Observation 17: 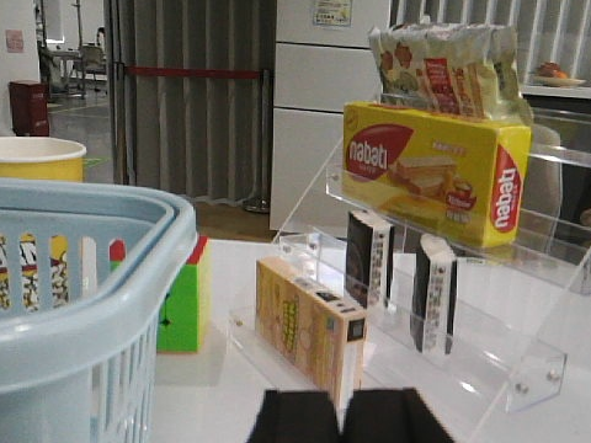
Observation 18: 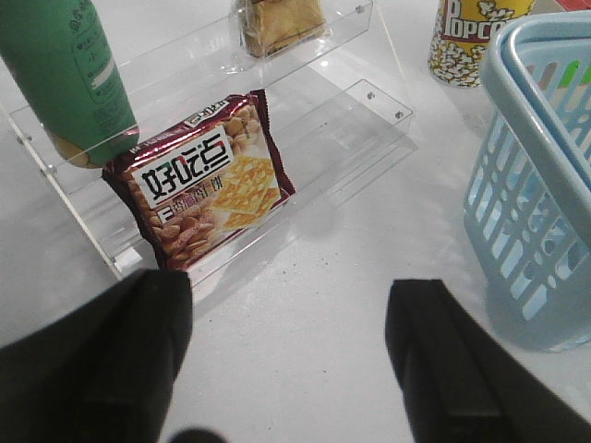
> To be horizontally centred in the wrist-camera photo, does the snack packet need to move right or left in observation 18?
right
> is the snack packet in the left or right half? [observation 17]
right
